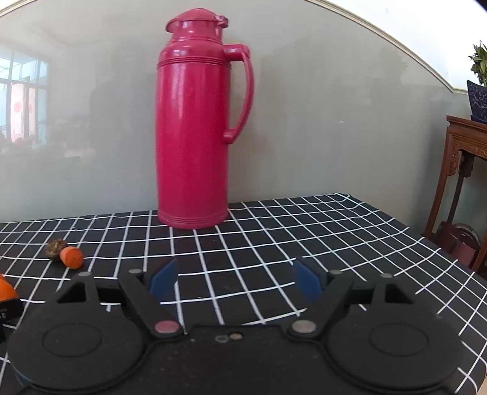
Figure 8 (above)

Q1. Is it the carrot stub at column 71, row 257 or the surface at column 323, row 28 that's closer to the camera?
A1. The carrot stub at column 71, row 257.

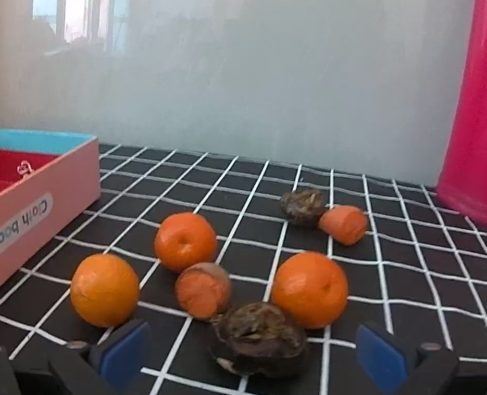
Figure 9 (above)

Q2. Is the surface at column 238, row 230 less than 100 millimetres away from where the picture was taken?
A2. Nope.

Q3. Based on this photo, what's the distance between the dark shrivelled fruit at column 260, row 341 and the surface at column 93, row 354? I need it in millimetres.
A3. Approx. 93 millimetres.

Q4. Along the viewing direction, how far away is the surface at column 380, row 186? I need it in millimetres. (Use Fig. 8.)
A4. Approx. 703 millimetres.

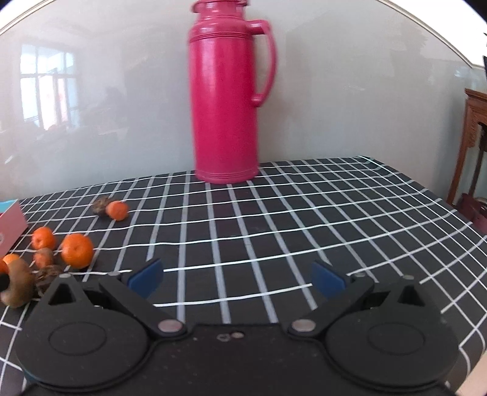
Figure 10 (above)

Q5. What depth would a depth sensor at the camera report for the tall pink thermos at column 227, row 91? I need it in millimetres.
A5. Approx. 360 millimetres.

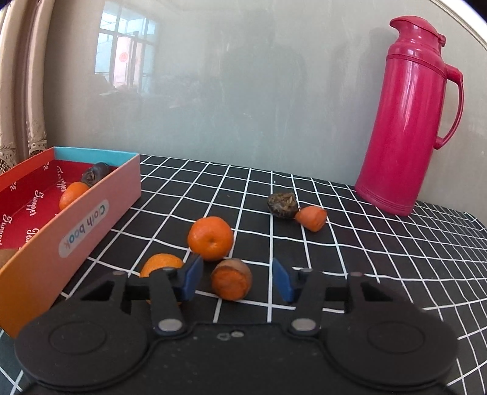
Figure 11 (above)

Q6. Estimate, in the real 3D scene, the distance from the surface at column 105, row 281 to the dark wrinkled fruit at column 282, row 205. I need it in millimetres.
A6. Approx. 226 millimetres.

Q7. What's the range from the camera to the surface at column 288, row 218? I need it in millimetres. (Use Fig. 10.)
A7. Approx. 319 millimetres.

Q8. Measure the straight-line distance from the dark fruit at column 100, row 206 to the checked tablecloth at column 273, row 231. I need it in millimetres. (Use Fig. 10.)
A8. Approx. 274 millimetres.

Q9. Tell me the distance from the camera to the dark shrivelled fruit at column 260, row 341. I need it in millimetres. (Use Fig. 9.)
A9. Approx. 166 millimetres.

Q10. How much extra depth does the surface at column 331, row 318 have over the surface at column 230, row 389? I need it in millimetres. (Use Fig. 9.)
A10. Approx. 33 millimetres.

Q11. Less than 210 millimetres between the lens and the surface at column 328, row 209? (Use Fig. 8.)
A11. Nope.

